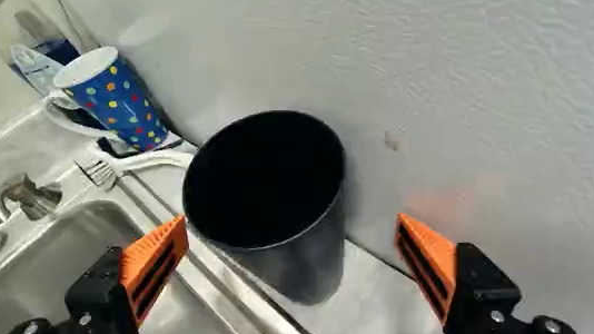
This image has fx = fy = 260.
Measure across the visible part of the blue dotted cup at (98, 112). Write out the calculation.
Physical size ≈ 12.8 cm
Opposite edges: (69, 129), (143, 86)
Apparent size = √((143 − 69)² + (129 − 86)²) = 86 px
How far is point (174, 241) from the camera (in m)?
0.163
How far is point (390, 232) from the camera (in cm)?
20.8
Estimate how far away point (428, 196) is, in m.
0.149
